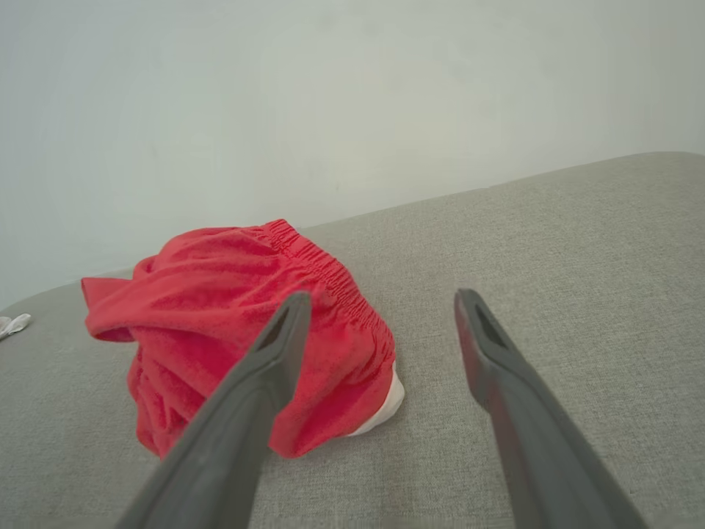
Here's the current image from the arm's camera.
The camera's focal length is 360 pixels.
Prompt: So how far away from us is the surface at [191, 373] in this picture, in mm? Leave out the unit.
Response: 171

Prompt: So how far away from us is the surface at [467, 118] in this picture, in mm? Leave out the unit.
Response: 539

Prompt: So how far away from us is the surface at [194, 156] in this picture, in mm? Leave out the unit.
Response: 624

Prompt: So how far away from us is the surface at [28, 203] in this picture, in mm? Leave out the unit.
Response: 707

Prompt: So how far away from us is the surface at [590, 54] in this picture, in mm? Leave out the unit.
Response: 472

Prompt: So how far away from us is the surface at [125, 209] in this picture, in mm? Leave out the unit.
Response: 689

